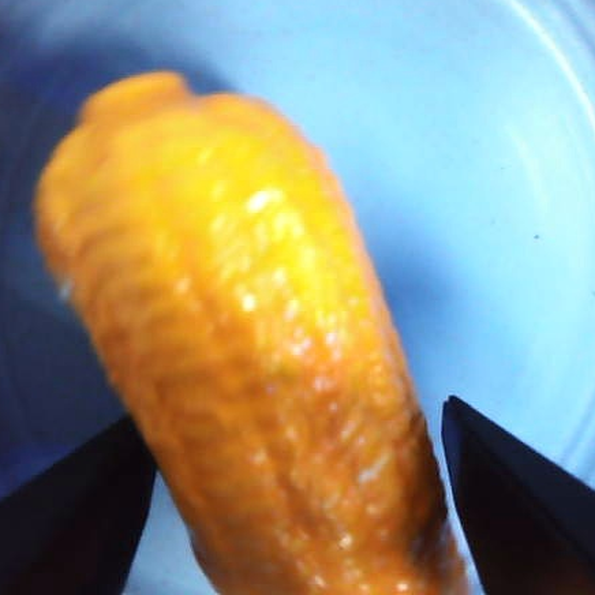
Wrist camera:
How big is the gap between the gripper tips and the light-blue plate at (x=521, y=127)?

Approximately 3.4 inches.

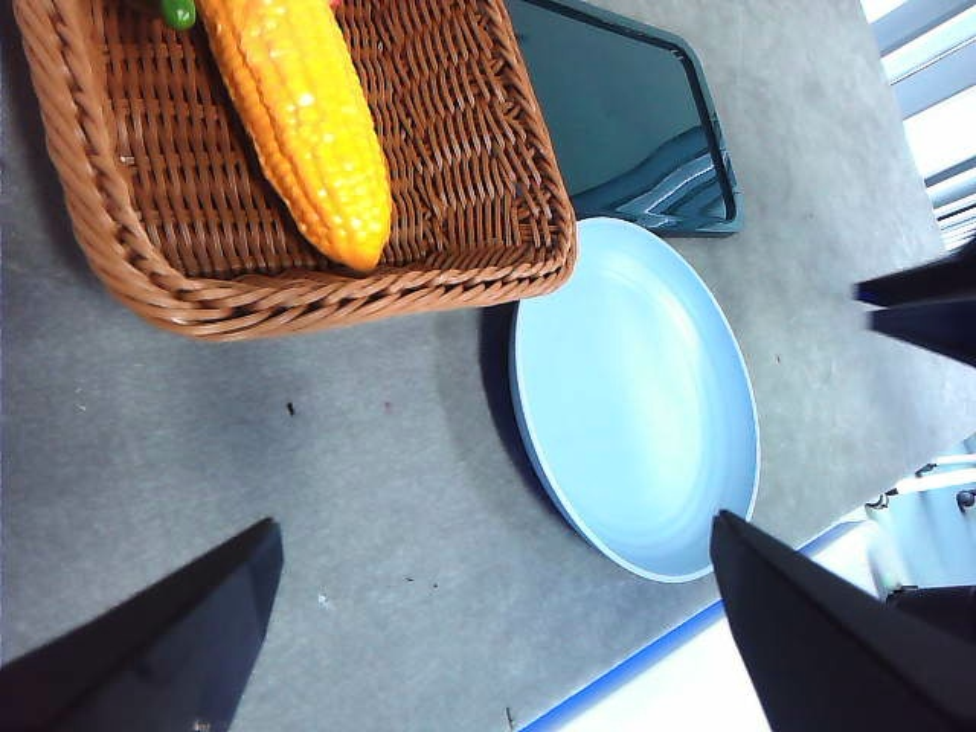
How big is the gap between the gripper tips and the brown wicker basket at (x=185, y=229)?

Approximately 7.6 inches.

